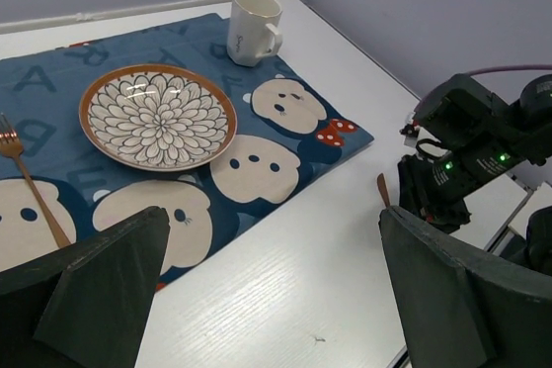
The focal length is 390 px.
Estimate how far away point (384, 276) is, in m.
0.512
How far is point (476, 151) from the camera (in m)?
0.433
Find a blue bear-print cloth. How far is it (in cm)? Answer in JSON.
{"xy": [37, 88], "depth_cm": 53.0}
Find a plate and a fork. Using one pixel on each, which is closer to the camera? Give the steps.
Plate: pixel (160, 118), depth ~ 55.6 cm
Fork: pixel (6, 139), depth ~ 46.4 cm
Compare the depths: 46.4 < 55.6
Closer: fork
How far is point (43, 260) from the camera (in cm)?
9.2
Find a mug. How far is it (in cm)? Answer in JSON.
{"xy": [254, 38], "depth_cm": 64.8}
